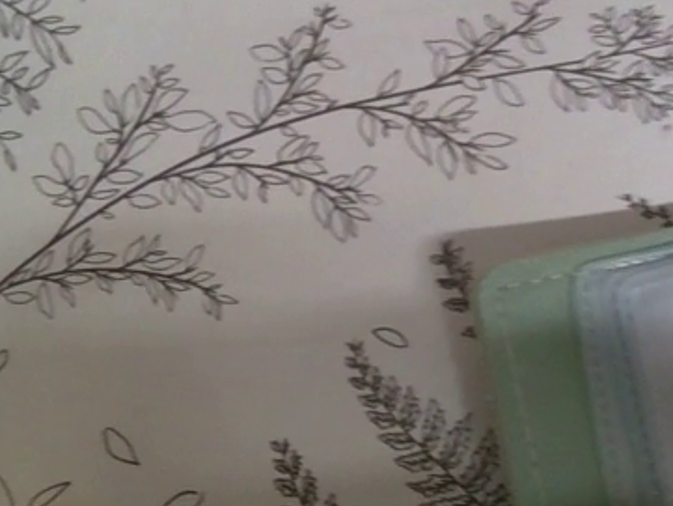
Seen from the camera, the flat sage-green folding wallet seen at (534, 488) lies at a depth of 3.8 in.
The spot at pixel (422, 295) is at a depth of 4.2 in.
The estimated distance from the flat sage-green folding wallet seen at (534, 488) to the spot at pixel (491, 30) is 2.7 in.
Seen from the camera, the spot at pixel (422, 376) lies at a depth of 4.1 in.
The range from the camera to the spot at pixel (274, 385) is 4.2 in.
